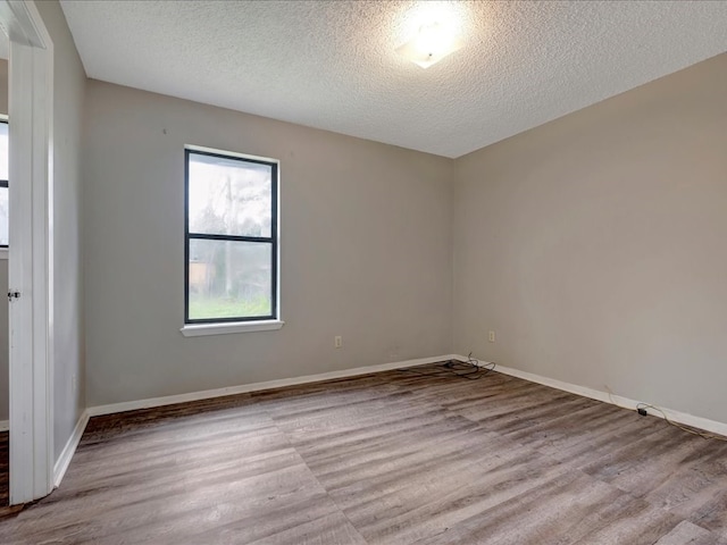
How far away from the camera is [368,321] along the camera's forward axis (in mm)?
4035

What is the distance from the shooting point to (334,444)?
93.2 inches

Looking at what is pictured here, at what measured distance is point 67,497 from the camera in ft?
5.83

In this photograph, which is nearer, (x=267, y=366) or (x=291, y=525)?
(x=291, y=525)

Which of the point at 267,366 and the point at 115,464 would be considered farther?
the point at 267,366

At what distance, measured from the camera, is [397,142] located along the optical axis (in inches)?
162

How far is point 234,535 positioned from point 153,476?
75cm

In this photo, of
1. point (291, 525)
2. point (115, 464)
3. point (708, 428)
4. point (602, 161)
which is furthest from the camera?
point (602, 161)

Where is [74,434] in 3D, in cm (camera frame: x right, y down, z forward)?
(-186, 104, 232)

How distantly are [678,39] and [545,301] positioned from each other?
2.23 m

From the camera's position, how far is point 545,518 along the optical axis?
5.43ft

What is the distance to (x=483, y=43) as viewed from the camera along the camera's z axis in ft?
7.66

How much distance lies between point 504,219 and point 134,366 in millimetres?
3853

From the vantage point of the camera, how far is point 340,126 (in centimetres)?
366

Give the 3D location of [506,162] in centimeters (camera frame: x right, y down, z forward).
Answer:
(159, -122, 403)

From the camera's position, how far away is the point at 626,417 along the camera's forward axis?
2.80 metres

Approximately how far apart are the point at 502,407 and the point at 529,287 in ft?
4.46

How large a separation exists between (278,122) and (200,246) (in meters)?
1.42

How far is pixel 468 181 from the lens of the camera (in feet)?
14.7

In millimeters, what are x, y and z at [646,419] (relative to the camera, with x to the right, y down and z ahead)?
(2157, 1120, 2754)

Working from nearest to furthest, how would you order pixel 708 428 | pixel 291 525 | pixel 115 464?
pixel 291 525 → pixel 115 464 → pixel 708 428

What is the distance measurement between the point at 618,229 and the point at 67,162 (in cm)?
409

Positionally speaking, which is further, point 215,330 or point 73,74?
point 215,330
